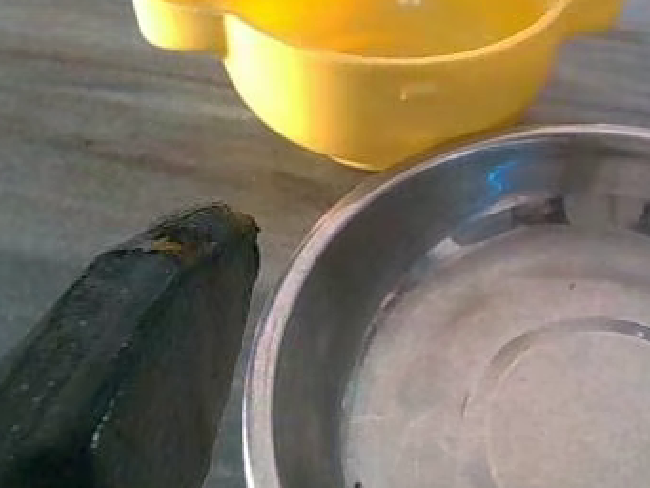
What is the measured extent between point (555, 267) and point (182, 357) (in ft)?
0.47

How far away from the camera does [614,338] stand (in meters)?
0.19

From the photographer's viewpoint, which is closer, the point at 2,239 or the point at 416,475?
the point at 416,475

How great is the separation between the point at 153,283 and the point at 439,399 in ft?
0.38

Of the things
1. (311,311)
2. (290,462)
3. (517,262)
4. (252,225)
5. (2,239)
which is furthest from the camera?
(2,239)

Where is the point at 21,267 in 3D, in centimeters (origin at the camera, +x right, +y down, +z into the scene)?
(-8.0, 0.6, 22.1)

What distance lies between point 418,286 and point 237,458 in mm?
57

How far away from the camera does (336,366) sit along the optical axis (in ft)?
0.58

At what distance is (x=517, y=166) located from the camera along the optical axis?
0.20 m

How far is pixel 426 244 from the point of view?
195 millimetres

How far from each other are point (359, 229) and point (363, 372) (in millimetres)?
33

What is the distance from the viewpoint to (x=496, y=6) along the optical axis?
251 millimetres

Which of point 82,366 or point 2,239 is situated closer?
point 82,366

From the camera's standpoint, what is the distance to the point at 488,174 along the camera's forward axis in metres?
0.20

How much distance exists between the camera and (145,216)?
0.23 m

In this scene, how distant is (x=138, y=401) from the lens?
6.8 cm

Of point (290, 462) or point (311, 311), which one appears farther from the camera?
point (311, 311)

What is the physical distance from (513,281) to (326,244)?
0.05 metres

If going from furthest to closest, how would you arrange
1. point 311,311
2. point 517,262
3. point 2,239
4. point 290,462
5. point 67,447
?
1. point 2,239
2. point 517,262
3. point 311,311
4. point 290,462
5. point 67,447

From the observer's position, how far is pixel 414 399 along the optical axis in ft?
0.58

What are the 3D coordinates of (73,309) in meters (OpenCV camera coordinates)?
(-0.022, 0.006, 0.073)

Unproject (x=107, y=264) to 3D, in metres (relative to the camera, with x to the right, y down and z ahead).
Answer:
(-0.021, 0.002, 0.079)

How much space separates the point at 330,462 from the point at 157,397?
0.317 feet
